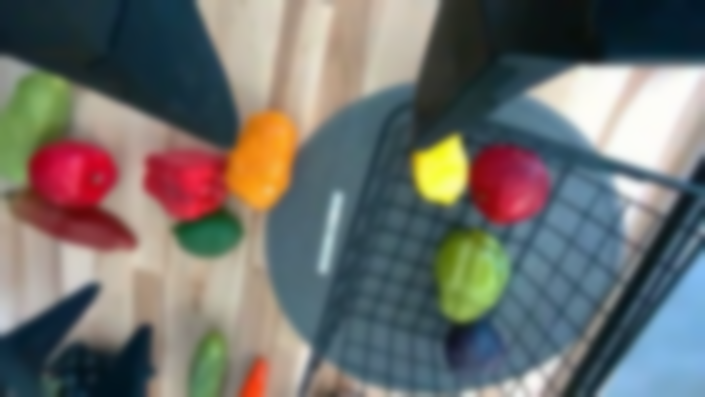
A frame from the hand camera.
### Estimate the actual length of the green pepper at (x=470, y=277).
around 0.091 meters

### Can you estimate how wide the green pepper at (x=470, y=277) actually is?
around 0.063 meters

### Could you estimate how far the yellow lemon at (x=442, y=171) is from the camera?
around 0.301 meters

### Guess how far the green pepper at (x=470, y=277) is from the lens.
around 0.317 meters

